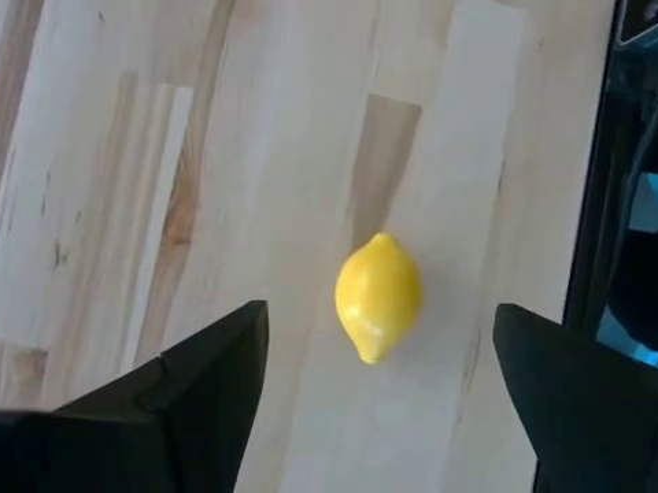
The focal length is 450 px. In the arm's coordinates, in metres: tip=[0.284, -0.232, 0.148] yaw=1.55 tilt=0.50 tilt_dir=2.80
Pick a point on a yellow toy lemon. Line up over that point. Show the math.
Yellow toy lemon: pixel (380, 292)
Where the gripper would land: (317, 315)
Error right in the image: about 0.025 m
Error up in the image: about 0.012 m
Image right, in the arm's axes = (cos(yaw), sin(yaw)) = (cos(1.55), sin(1.55)) = (0.021, 1.000)
Image up, in the arm's axes = (-sin(yaw), cos(yaw)) = (-1.000, 0.021)
Move = error right * image right + error up * image up = 0.025 * (0.021, 1.000) + 0.012 * (-1.000, 0.021) = (-0.011, 0.025) m
Goal = tip + move = (0.284, -0.232) + (-0.011, 0.025) = (0.273, -0.207) m
Distance to move = sqrt((-0.011)^2 + 0.025^2) = 0.027 m
Lined up to begin with (within 0.02 m)? 0.027 >= 0.02, so no
